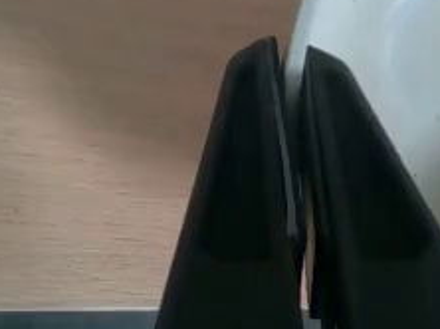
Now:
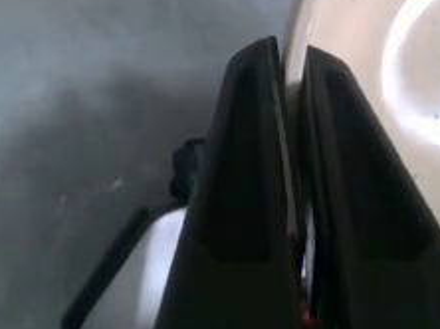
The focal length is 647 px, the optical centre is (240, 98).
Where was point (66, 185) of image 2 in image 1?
out of view
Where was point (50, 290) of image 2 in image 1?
out of view
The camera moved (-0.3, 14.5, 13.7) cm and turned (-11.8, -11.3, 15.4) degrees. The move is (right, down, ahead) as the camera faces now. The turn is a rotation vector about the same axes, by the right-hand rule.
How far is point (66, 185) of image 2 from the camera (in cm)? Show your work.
Match in image 1: out of view, so can't triangulate
Depth ≈ 75.8 cm
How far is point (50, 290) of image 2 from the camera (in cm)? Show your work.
Match in image 1: out of view, so can't triangulate
Depth ≈ 74.2 cm
